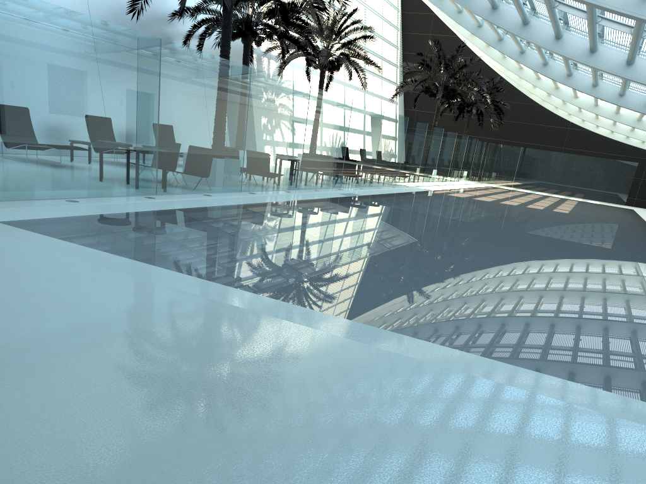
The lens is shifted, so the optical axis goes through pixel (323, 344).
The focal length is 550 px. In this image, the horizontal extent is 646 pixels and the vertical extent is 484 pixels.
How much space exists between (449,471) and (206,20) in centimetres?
2013

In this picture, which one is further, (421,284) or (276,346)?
(421,284)

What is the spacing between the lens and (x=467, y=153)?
32.4 meters

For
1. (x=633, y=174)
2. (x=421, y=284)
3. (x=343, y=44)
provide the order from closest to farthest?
(x=421, y=284)
(x=343, y=44)
(x=633, y=174)

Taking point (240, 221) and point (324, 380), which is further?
point (240, 221)

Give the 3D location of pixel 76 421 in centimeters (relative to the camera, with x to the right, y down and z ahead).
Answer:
(-119, 38, 266)

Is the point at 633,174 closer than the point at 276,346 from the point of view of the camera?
No

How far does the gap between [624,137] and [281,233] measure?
113ft

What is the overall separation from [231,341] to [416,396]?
137 centimetres

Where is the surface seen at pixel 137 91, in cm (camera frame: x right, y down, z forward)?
(-314, -429, 933)

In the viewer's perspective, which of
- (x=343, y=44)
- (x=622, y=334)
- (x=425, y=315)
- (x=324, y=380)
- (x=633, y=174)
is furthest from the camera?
(x=633, y=174)

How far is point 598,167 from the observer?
115 feet

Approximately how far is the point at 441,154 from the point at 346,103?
1241cm

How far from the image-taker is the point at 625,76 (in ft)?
46.0

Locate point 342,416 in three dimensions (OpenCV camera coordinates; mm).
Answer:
(108, 405, 3091)

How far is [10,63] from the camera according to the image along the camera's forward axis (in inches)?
287

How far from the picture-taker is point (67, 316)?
3.95 metres

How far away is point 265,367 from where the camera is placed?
3578 mm

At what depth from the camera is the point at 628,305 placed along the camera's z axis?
7.11 metres

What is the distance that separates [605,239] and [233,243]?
450 inches

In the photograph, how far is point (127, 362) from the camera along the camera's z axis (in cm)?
336

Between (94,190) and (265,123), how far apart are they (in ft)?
17.4

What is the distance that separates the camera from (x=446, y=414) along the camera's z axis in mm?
3288
